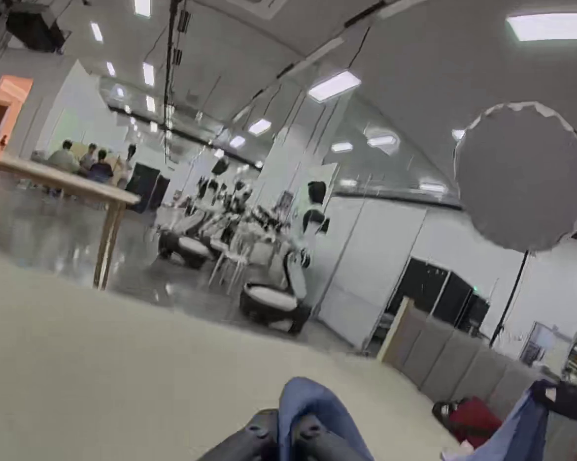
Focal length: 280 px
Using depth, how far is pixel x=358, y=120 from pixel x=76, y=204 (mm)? 7458 mm
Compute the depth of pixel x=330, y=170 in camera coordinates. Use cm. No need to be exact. 397 cm
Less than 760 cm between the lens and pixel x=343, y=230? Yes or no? yes
